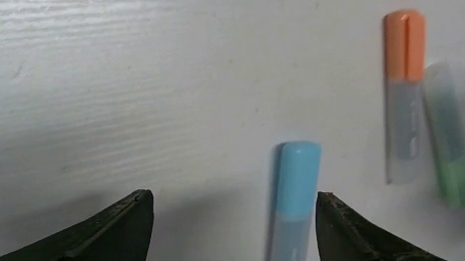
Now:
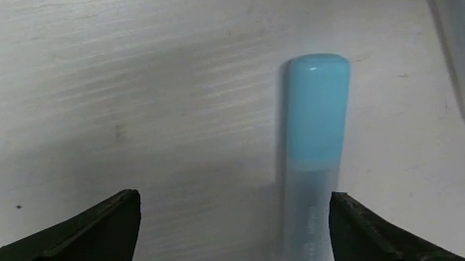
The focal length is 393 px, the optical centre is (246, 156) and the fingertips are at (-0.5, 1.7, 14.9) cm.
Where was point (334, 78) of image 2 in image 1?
[311, 157]
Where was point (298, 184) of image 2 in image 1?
[283, 232]
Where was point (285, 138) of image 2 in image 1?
[276, 198]
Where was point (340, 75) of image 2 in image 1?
[315, 155]
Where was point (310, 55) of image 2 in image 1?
[295, 141]
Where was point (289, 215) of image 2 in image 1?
[275, 257]
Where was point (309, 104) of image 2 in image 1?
[295, 174]
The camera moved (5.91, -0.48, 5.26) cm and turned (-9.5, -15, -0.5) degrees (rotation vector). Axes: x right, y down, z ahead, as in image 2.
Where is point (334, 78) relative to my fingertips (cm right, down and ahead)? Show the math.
In image 1: (311, 157)
Lens distortion: small
With the camera's turn undone = (311, 157) rotated by (9.5, 15, 0.5) degrees = (427, 89)
Disparity in x = 427 - 334 = 93 px
Pixels from centre = 427 - 246 = 181 px
Depth = (focal length * move right - pixels from centre * move ahead) / disparity = (393 * 5.91 - 181 * 5.26) / 93 = (2322.63 - 952.06) / 93 = 1370.57 / 93 = 14.7 cm
Right of the camera = (x - centre x) * depth / focal length = (334 - 246) * 14.7 / 393 = 3.3 cm
Down from the camera = (y - centre y) * depth / focal length = (78 - 156) * 14.7 / 393 = -2.9 cm
From the fingertips = (right, down, depth) - fingertips = (3.3, -2.9, 14.7) - (-0.5, 1.7, 14.9) = (3.8, -4.6, -0.2) cm
Between the fingers? no
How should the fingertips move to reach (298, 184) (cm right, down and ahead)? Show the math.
In image 1: (283, 232)
Lens distortion: small
With the camera's turn undone = (283, 232) rotated by (9.5, 15, 0.5) degrees = (390, 169)
Disparity in x = 390 - 298 = 92 px
Pixels from centre = 390 - 246 = 144 px
Depth = (focal length * move right - pixels from centre * move ahead) / disparity = (393 * 5.91 - 144 * 5.26) / 92 = (2322.63 - 757.44) / 92 = 1565.19 / 92 = 17.0 cm
Right of the camera = (x - centre x) * depth / focal length = (298 - 246) * 17.0 / 393 = 2.2 cm
Down from the camera = (y - centre y) * depth / focal length = (184 - 156) * 17.0 / 393 = 1.2 cm
From the fingertips = (right, down, depth) - fingertips = (2.2, 1.2, 17.0) - (-0.5, 1.7, 14.9) = (2.7, -0.5, 2.1) cm
Between the fingers? no
